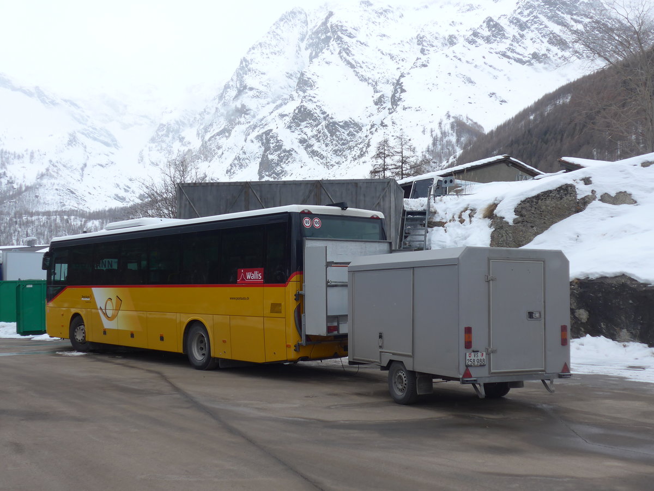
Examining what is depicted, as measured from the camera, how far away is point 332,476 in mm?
6195

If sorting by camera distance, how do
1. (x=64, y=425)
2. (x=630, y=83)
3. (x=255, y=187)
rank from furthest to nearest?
(x=630, y=83)
(x=255, y=187)
(x=64, y=425)

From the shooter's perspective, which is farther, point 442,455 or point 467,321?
point 467,321

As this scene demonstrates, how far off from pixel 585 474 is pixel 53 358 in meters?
14.0

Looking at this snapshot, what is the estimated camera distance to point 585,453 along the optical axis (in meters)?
7.09

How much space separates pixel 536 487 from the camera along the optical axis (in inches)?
231

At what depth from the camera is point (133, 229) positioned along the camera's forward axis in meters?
16.2

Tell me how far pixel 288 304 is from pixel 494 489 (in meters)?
6.60

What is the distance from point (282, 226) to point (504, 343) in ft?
15.8

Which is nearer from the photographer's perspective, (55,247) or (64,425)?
(64,425)

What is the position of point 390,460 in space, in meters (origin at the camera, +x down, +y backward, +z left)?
(2.12, -6.73, -0.63)

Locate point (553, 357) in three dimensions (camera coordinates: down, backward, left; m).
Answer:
(1.53, -9.34, -3.11)

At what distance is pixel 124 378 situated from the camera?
1277 cm

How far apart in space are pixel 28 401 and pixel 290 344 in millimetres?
4235

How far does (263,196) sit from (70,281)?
42.8ft

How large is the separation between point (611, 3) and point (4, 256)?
39281 millimetres

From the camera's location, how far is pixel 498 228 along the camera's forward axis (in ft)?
75.5

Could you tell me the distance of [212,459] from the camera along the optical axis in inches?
267

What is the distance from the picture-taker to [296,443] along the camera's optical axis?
7.46 m

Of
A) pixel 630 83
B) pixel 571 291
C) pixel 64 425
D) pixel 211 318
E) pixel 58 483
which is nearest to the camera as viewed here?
pixel 58 483

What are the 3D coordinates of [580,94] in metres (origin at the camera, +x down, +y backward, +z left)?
(-9.52, -43.06, -16.02)

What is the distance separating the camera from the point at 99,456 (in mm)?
6898

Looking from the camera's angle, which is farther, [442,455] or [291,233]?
[291,233]
